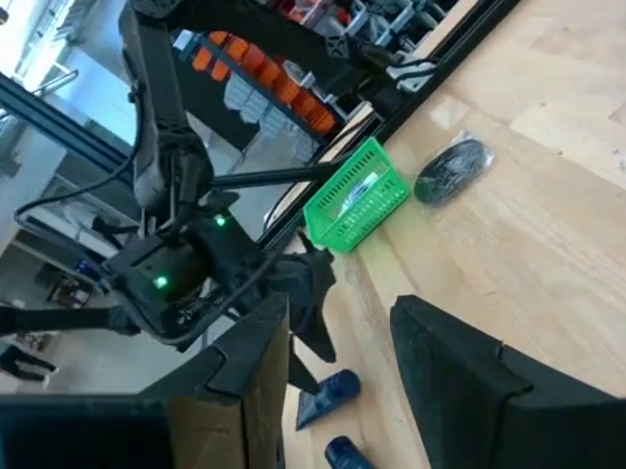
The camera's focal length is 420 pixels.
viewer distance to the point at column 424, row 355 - 85 mm
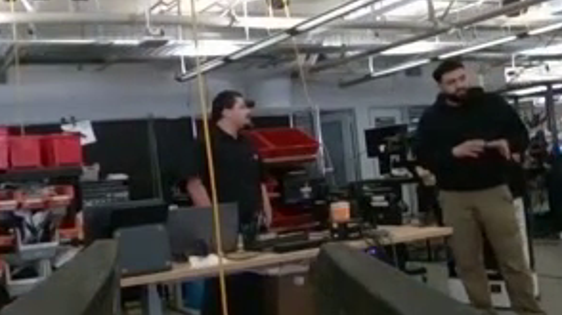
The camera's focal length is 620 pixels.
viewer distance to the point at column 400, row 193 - 3877 mm
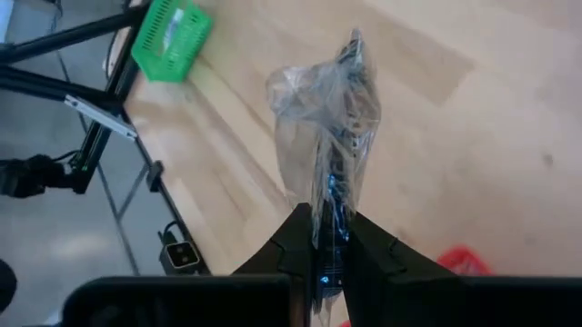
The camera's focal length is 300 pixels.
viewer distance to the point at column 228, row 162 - 445 mm
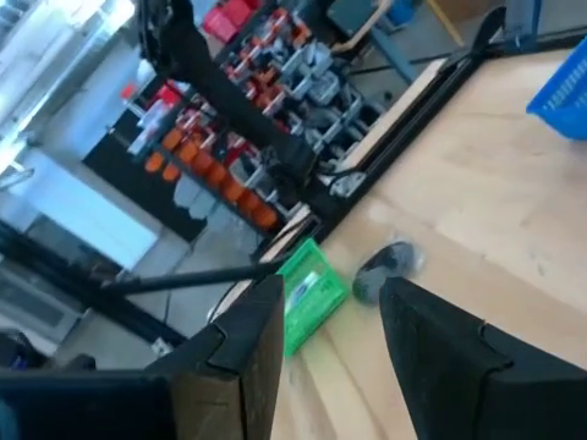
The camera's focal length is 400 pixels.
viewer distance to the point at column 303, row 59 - 2167 mm
